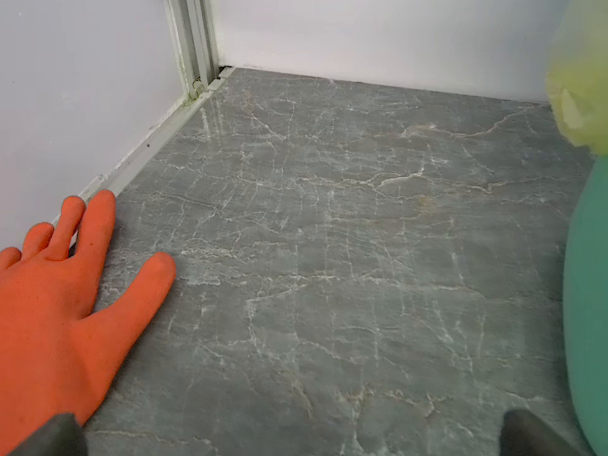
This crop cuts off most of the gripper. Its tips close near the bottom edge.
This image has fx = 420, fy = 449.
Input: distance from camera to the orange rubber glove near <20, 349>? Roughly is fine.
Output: About 21cm
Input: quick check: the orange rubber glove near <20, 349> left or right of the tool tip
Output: Left
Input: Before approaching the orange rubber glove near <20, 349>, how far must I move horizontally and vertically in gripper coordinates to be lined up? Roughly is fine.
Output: Left by 13cm, then down by 7cm
